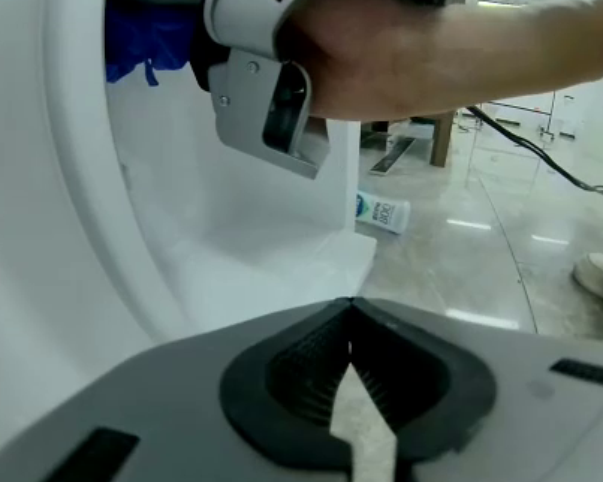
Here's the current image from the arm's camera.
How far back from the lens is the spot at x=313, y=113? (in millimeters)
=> The depth is 117 millimeters.
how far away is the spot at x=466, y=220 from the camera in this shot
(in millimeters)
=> Estimated at 435 millimeters.
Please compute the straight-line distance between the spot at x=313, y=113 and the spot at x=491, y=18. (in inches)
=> Close to 4.6 inches.
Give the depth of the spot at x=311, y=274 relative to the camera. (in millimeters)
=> Roughly 282 millimeters.
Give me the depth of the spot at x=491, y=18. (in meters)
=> The spot at x=491, y=18 sits about 0.054 meters away.
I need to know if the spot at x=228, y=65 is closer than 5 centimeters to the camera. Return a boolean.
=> false
